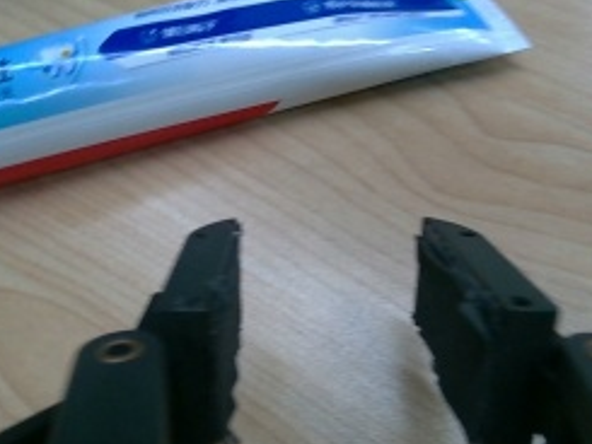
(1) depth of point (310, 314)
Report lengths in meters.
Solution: about 0.133 m
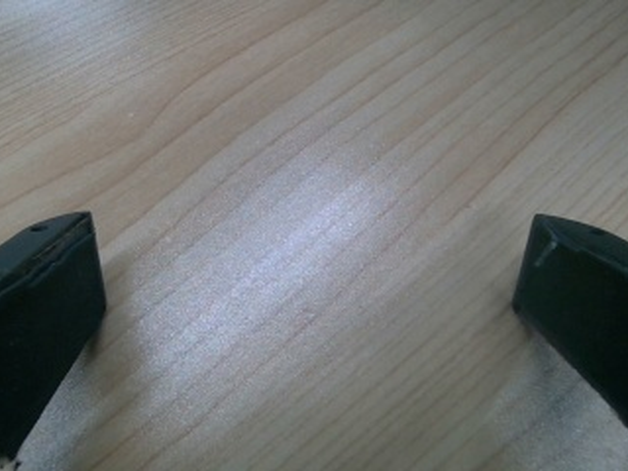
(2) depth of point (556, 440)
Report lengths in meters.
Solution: about 0.092 m
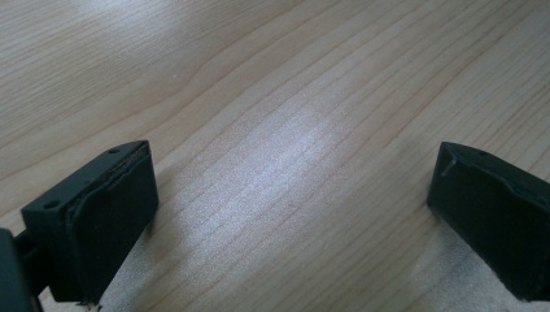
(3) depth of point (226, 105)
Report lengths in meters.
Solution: about 0.111 m
